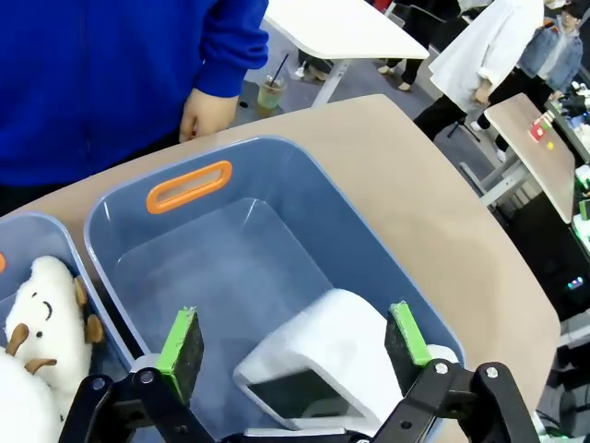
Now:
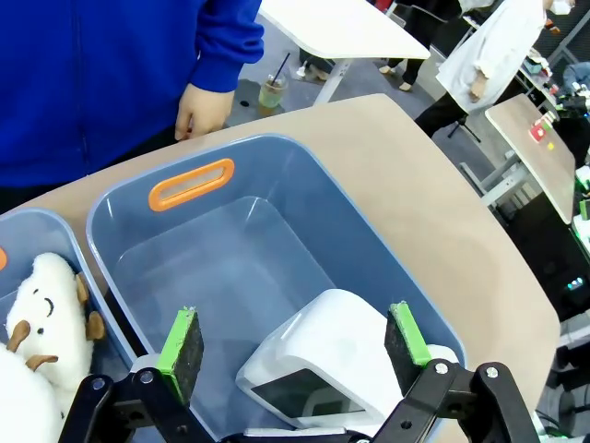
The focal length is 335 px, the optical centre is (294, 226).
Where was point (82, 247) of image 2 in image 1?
[80, 251]
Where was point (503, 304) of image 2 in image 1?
[503, 304]
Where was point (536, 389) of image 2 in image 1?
[536, 390]
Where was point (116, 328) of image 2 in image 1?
[114, 331]
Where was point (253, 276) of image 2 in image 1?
[251, 278]
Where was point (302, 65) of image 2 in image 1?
[301, 66]
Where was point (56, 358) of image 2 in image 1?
[55, 361]
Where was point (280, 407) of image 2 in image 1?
[278, 408]
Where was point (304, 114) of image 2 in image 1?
[303, 115]
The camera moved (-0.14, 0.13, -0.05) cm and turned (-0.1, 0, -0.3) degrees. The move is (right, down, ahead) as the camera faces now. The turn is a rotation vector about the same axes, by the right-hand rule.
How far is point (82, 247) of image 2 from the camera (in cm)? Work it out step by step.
Match in image 1: (80, 251)
Lens distortion: too large to triangulate
Depth by eye ~ 26.1 cm
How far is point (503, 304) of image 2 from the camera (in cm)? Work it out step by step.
Match in image 1: (503, 304)
Lens distortion: too large to triangulate
Depth by eye ~ 45.0 cm
